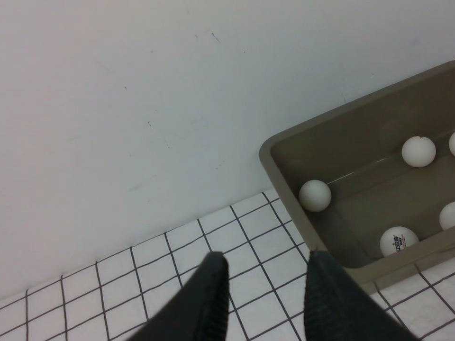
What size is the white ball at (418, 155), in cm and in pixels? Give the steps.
Actual size ≈ 3.9 cm
Edge pixels: (418, 136), (418, 167)
Apparent size = 167 - 136 = 31 px
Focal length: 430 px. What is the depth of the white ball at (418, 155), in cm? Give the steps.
Depth = focal length * actual size / apparent size = 430 * 3.9 / 31 = 54.1 cm
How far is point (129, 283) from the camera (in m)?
0.53
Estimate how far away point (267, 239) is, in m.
0.53
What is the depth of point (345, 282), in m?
0.10
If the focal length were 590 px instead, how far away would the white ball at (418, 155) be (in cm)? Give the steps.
Depth = focal length * actual size / apparent size = 590 * 3.9 / 31 = 74.2 cm
